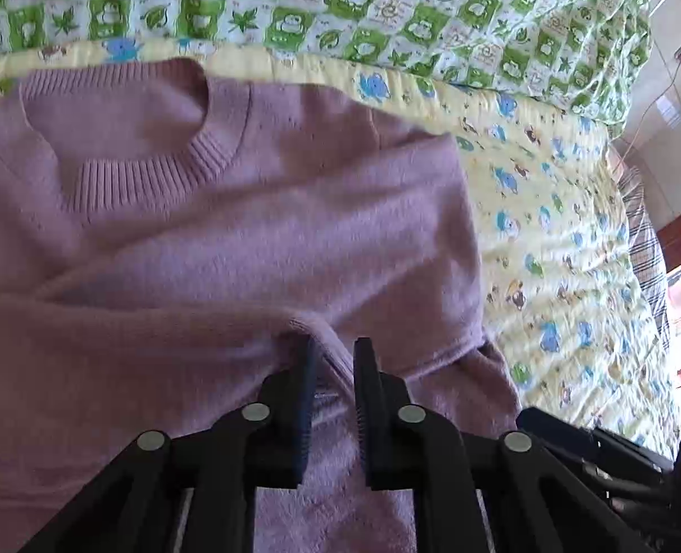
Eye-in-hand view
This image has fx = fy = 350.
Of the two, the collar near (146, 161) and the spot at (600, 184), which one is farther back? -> The spot at (600, 184) is farther.
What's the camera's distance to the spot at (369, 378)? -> Roughly 0.095 m.
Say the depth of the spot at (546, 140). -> About 0.442 m from the camera.
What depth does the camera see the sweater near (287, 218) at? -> The camera is 0.198 m from the sweater near (287, 218).
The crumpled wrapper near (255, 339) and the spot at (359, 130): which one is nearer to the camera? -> This image doesn't seem to have a crumpled wrapper in it.
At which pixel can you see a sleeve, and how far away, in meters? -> (118, 330), 0.142 m
